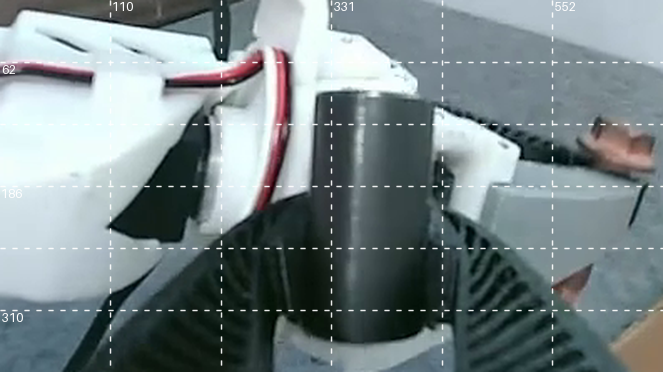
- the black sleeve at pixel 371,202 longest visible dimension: 3.7 centimetres.
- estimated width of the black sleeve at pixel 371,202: 1.8 centimetres.
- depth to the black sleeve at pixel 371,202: 11.3 centimetres.
